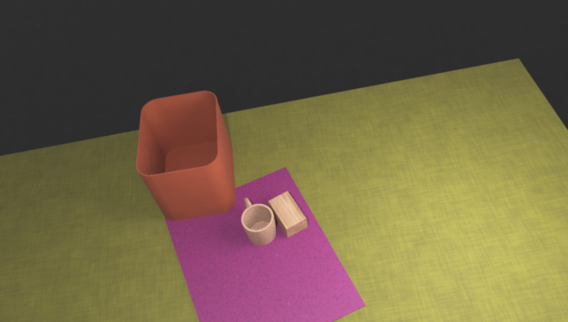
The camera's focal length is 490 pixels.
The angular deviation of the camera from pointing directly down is 38°.
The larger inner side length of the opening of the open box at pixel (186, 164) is 8.9 in.
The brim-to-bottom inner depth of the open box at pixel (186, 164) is 7.1 in.
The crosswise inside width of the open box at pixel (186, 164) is 6.9 in.
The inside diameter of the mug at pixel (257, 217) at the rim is 2.5 in.
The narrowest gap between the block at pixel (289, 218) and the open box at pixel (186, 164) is 3.5 in.
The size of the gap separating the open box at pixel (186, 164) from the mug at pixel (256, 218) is 1.4 in.
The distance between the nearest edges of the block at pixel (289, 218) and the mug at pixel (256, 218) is 0.4 in.
